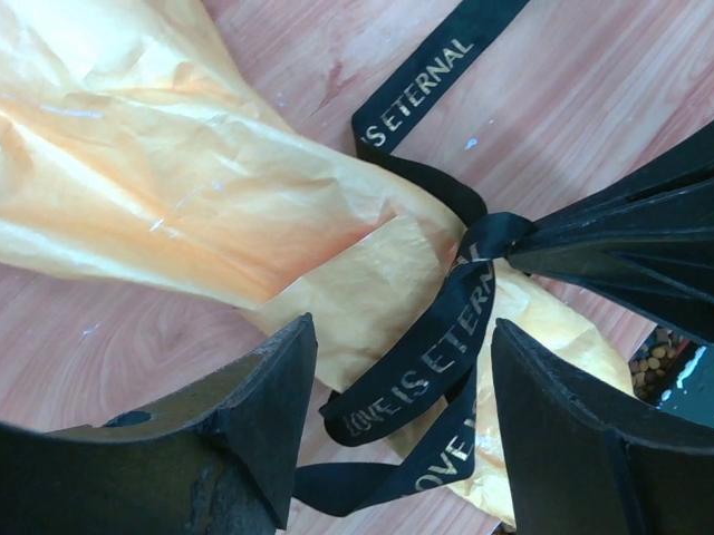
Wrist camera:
Operator: Guess how far point <406, 368> is from the lens. Use centimeters.
Robot: 15.8 centimetres
Operator: Measure how far point <362, 292> and point <708, 400> are from each other. Use centimeters.
Robot: 21.3 centimetres
Operator: How far is point <708, 400> from where the picture was taken? Use centimeters.
Robot: 23.9 centimetres
Operator: As seen in the photo, which lies farther from the camera: point <436, 508> or point <362, 292>?
Robot: point <436, 508>
